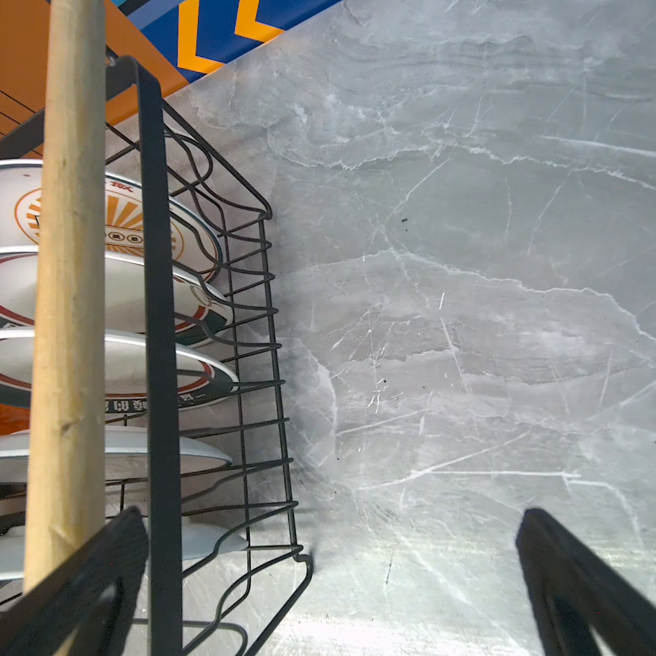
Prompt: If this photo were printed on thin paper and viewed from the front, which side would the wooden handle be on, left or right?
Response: left

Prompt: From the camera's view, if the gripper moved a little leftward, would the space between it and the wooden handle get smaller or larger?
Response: smaller

